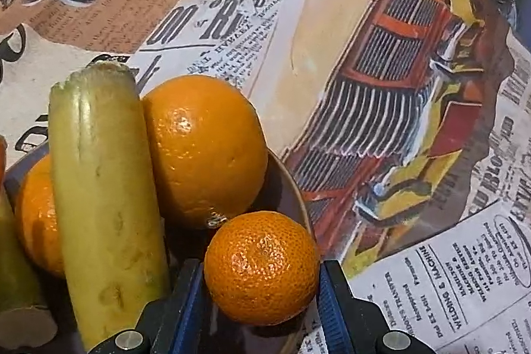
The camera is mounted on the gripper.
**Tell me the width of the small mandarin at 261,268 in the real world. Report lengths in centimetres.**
approximately 3.5 centimetres

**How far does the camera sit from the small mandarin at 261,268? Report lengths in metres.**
approximately 0.103 metres

